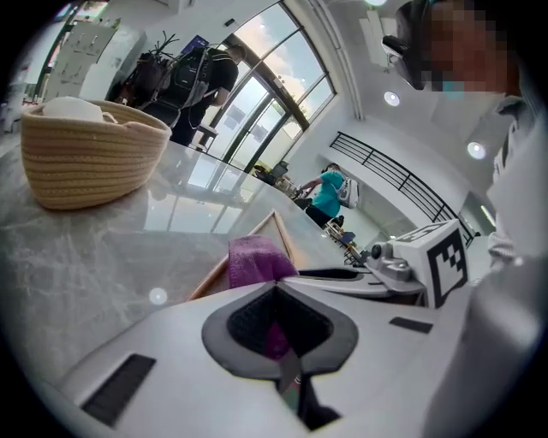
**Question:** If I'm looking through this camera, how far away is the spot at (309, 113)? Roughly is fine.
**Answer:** About 352 cm

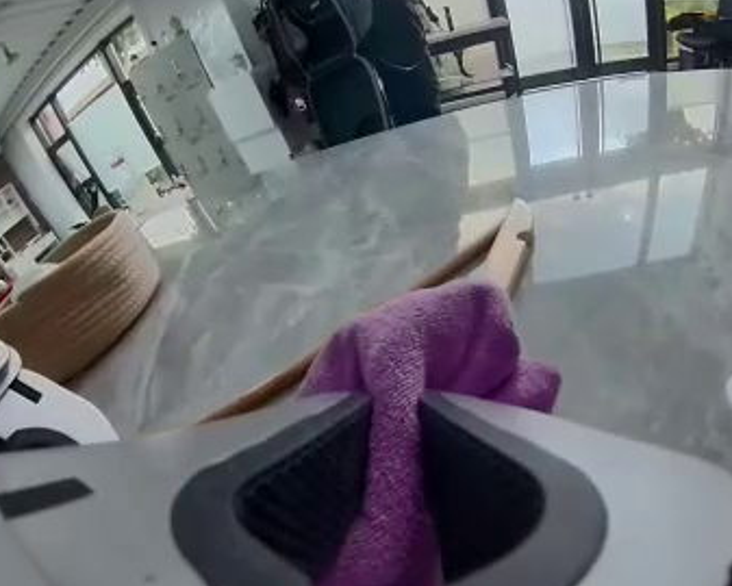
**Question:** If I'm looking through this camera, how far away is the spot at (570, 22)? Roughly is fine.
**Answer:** About 202 cm

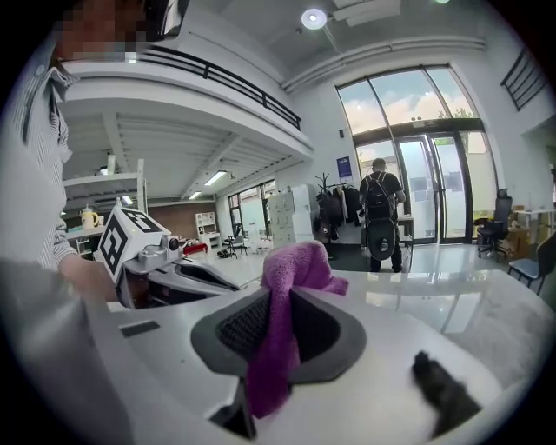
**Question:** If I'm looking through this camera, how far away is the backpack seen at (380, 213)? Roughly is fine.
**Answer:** About 132 cm

